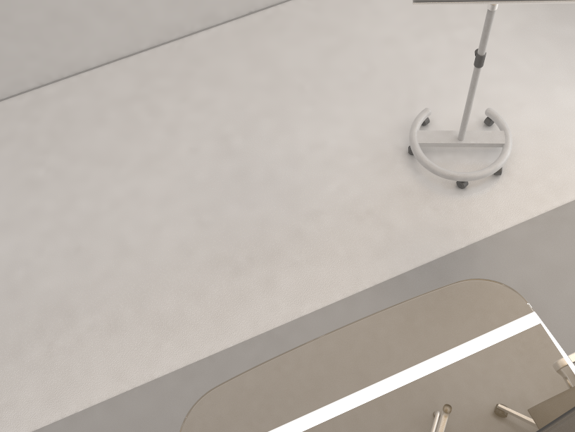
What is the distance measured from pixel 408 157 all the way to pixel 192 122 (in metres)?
1.28

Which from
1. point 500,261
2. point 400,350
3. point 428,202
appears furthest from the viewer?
point 428,202

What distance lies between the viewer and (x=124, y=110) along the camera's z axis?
3.80 meters

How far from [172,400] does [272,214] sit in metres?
1.07

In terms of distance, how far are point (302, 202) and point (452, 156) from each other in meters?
0.87

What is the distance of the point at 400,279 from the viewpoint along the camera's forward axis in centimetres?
307

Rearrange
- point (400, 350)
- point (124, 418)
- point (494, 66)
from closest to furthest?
1. point (400, 350)
2. point (124, 418)
3. point (494, 66)

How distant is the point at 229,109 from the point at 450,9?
1575 millimetres

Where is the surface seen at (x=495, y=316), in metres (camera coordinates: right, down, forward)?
(0.74, 0.35, 2.19)

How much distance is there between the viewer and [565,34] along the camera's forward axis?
149 inches

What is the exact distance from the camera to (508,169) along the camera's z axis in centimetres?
334

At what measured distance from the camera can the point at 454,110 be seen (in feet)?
11.7

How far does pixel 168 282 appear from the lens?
3188 mm

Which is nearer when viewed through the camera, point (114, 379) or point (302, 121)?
point (114, 379)

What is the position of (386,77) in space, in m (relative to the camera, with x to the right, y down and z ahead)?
(0.60, -0.83, 3.75)

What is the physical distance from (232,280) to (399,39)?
1.88 meters

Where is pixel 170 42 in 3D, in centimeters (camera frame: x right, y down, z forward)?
(-76, -112, 407)

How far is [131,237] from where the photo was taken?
11.0 ft

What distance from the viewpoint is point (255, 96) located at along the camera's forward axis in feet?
12.4

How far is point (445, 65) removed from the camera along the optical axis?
3758mm

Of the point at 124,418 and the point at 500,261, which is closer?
the point at 124,418

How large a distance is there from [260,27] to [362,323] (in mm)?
2492

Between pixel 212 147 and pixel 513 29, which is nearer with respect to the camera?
pixel 212 147
